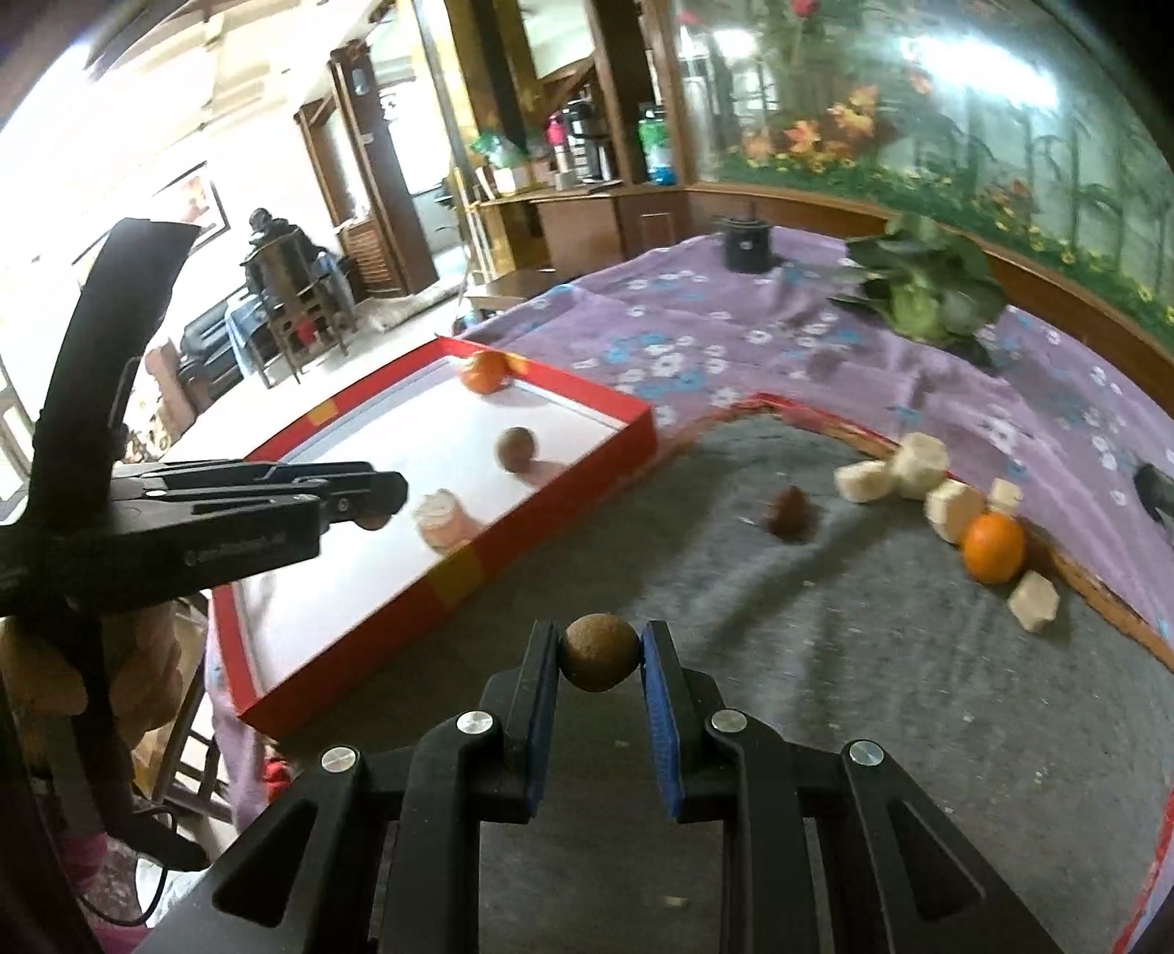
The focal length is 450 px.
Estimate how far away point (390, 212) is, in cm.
270.0
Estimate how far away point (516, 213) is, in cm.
179.4
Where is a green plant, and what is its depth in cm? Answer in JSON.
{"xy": [931, 282], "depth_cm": 25.4}
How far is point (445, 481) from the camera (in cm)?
26.4
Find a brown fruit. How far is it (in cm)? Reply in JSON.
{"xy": [601, 647], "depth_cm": 11.2}
